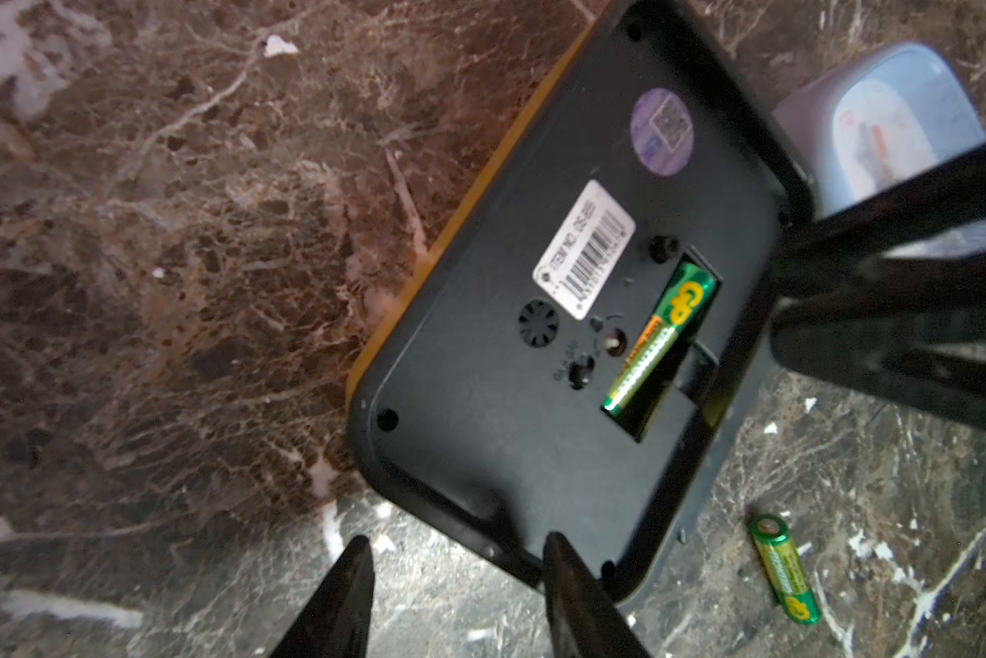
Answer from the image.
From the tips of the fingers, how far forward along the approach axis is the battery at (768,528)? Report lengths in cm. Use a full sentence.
In the gripper's forward direction, the gap from the tips to the battery at (768,528) measures 5.3 cm.
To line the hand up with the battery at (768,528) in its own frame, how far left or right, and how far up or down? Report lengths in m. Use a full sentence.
Aligning the claw with the battery at (768,528) in the end effector's frame takes 0.138 m right and 0.059 m down.
